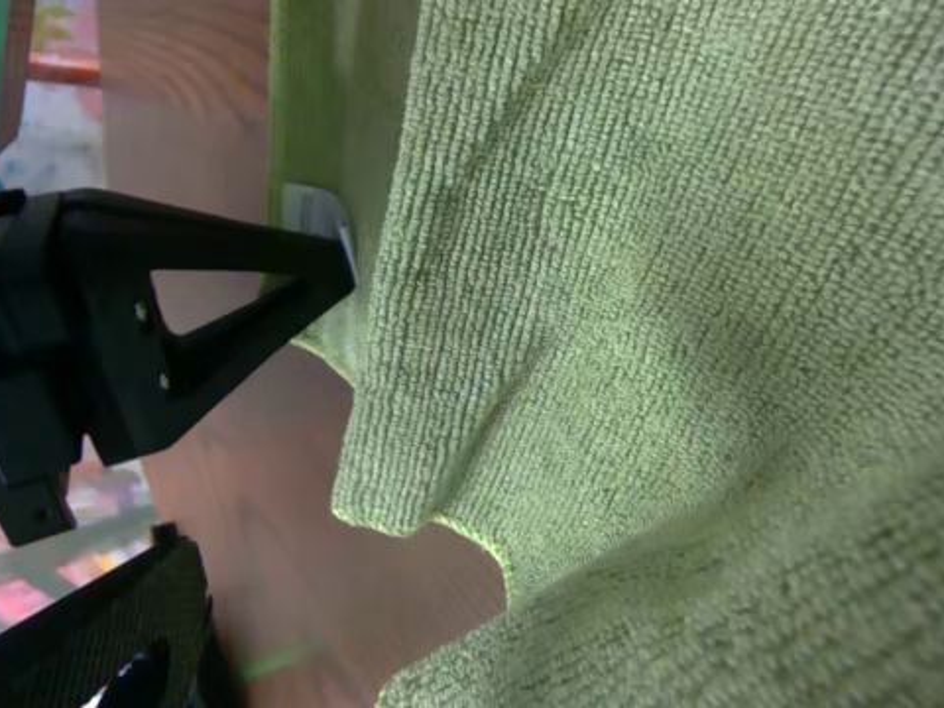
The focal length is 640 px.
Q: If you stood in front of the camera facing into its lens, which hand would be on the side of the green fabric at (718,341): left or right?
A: left
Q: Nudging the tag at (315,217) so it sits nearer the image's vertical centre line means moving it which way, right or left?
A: right
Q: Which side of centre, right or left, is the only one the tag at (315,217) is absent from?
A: right
